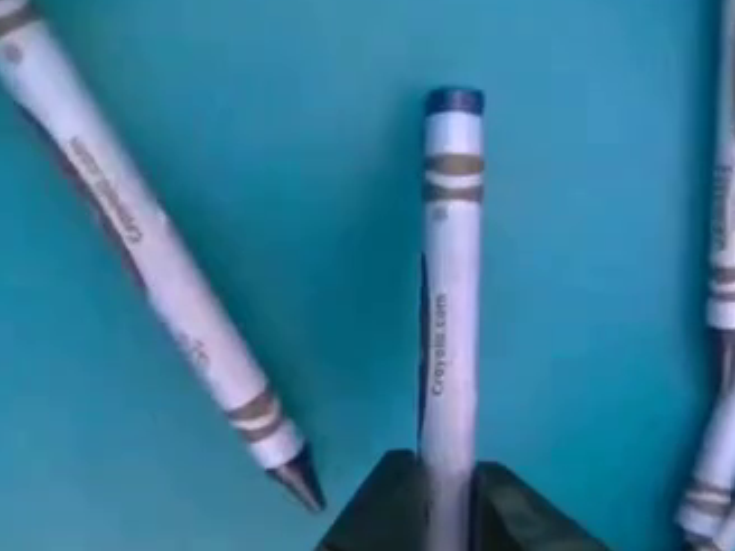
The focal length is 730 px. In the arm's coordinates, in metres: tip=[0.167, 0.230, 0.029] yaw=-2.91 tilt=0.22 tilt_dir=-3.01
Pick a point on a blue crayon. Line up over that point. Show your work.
Blue crayon: pixel (444, 301)
Going straight down, the gripper lands at: (421, 446)
Error right in the picture ~ -0.001 m
Error up in the picture ~ 0.029 m
Picture right, in the arm's axes = (cos(yaw), sin(yaw)) = (cos(-2.91), sin(-2.91)) = (-0.973, -0.230)
Picture up, in the arm's axes = (-sin(yaw), cos(yaw)) = (0.230, -0.973)
Move = error right * picture right + error up * picture up = -0.001 * (-0.973, -0.230) + 0.029 * (0.230, -0.973) = (0.008, -0.028) m
Goal = tip + move = (0.167, 0.230) + (0.008, -0.028) = (0.175, 0.202) m
Length of the move = sqrt(0.008**2 + (-0.028)**2) = 0.029 m
Lined up already (within 0.02 m)? 0.029 >= 0.02, so no
